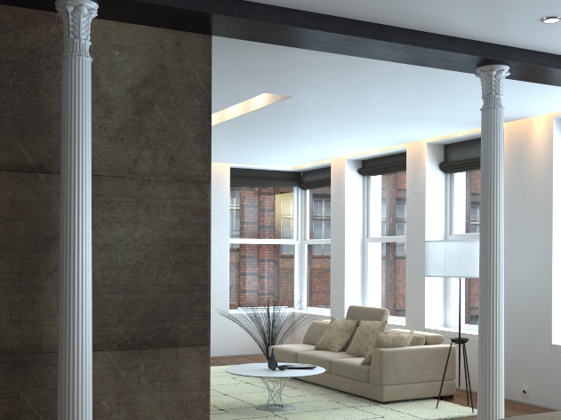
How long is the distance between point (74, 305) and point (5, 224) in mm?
605

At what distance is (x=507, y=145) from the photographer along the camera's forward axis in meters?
8.74

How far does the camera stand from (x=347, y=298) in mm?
11502

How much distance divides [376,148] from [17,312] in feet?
22.8

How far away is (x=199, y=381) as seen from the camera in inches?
187

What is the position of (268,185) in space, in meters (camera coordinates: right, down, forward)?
(-0.20, -0.40, 12.94)

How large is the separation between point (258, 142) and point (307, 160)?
1.89m

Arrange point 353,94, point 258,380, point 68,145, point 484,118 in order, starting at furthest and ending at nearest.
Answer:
1. point 258,380
2. point 353,94
3. point 484,118
4. point 68,145

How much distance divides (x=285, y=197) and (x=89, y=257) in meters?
9.15

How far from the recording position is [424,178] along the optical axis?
393 inches

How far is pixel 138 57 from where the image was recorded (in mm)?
4679

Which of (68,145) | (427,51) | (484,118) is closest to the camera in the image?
(68,145)

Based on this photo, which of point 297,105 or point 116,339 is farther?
point 297,105

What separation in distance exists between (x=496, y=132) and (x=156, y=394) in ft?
9.68

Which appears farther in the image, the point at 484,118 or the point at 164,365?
the point at 484,118

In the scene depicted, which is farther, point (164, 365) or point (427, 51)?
point (427, 51)

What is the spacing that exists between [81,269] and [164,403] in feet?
3.40

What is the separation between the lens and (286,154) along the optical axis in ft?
36.3

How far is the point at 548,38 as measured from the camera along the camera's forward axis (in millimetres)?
5311

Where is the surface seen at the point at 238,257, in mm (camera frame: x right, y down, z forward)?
(-678, 767, 12756)

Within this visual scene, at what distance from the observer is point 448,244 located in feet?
25.3

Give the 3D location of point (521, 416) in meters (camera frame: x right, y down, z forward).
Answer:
(0.90, 0.77, 2.92)

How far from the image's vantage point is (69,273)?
13.5 ft
